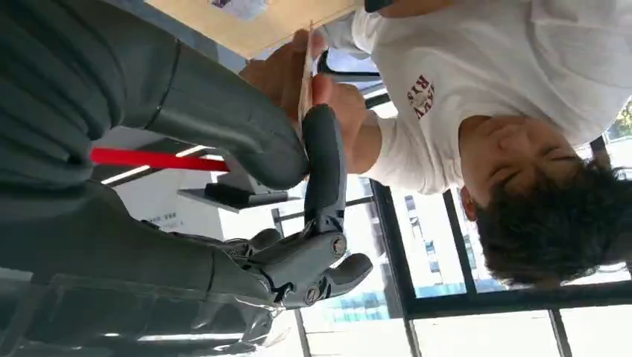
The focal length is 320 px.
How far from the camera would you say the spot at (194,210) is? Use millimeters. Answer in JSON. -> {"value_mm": 2803}
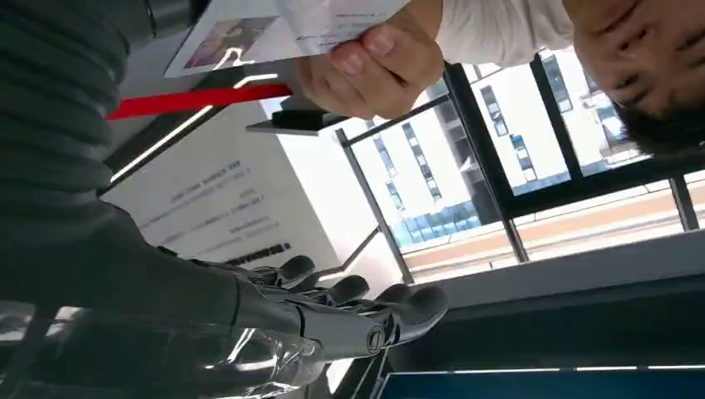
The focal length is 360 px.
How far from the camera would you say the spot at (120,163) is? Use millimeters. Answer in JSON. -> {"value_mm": 3387}
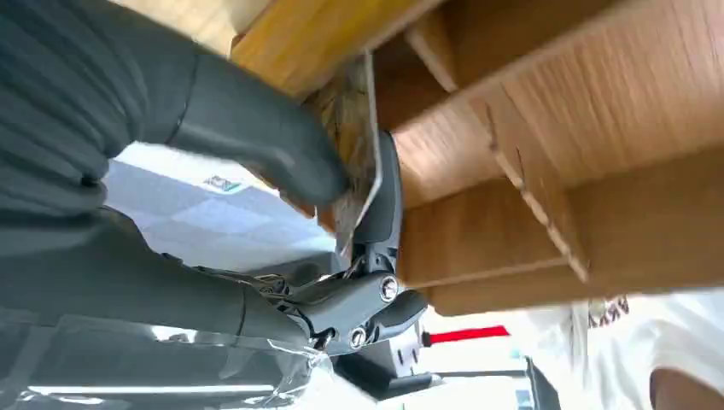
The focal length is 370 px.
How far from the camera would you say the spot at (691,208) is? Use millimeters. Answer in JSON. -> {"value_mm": 175}
